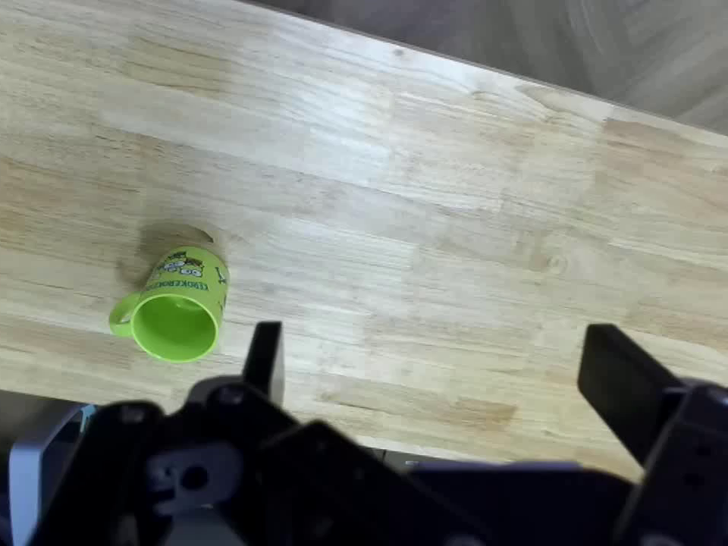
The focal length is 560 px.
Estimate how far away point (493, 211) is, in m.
0.593
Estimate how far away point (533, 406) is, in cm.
74.8
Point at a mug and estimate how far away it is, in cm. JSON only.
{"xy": [167, 315], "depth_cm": 61.1}
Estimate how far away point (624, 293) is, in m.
0.653
